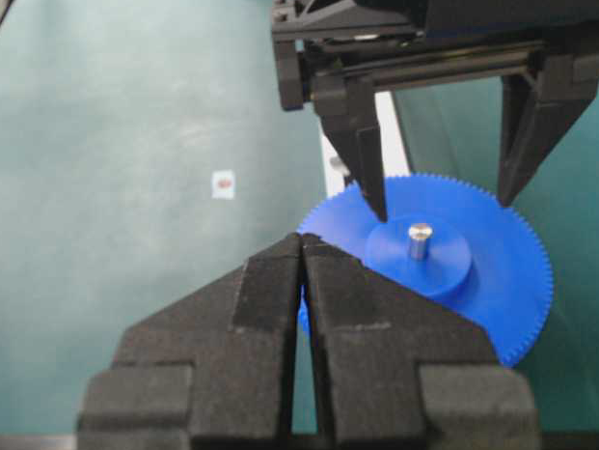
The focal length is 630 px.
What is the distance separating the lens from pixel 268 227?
1.487ft

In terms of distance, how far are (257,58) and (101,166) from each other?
0.184m

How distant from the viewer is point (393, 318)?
100 millimetres

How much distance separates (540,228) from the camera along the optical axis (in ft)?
1.429

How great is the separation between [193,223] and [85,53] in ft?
0.892

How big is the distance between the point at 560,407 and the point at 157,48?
0.482 m

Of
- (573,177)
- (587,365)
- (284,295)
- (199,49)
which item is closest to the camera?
(284,295)

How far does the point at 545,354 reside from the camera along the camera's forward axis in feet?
1.218

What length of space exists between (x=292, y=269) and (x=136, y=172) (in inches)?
15.71

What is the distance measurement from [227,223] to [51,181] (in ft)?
0.513

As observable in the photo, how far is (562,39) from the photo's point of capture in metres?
0.240

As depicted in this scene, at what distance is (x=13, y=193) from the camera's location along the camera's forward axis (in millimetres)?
496

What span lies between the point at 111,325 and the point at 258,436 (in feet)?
1.163

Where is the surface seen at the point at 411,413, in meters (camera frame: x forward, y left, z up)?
(0.077, -0.014, -0.023)

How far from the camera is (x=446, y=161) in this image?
19.12 inches

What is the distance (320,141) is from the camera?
0.508m

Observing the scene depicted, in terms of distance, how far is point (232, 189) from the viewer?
482mm

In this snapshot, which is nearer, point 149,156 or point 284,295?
point 284,295

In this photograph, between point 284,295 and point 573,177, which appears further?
point 573,177

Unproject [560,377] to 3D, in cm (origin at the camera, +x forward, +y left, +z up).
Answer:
(36.1, -15.1, -8.8)

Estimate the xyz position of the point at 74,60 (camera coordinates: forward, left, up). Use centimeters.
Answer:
(61.9, 22.1, 16.2)

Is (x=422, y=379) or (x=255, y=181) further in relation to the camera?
(x=255, y=181)

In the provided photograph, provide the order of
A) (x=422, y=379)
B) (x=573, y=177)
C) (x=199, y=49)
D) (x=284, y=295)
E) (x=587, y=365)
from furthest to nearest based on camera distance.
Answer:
(x=199, y=49)
(x=573, y=177)
(x=587, y=365)
(x=284, y=295)
(x=422, y=379)
